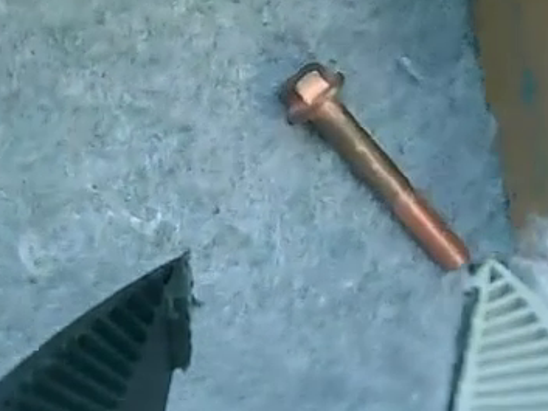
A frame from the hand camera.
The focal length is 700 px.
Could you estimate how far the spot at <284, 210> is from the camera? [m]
0.209 m.

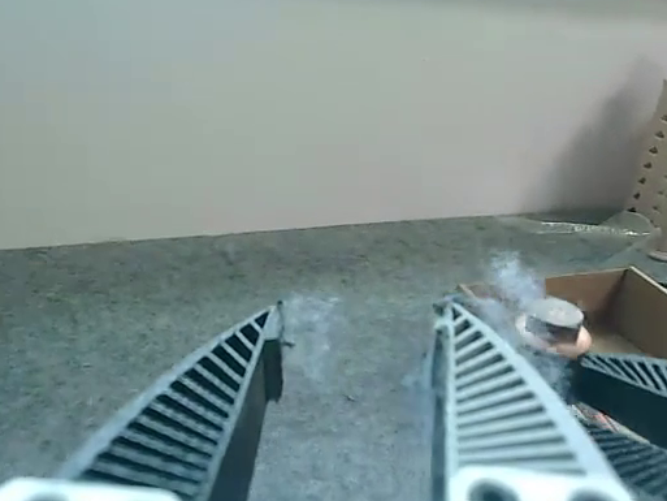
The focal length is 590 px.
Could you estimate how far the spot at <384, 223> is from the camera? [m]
0.574 m.

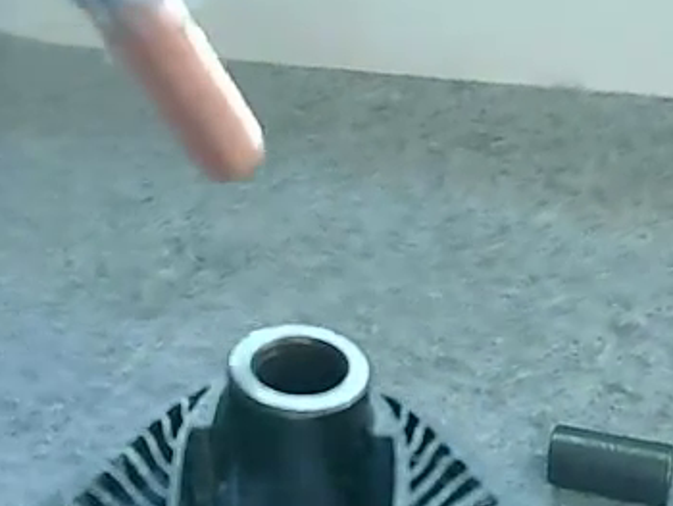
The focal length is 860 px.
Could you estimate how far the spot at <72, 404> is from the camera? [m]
0.328 m.

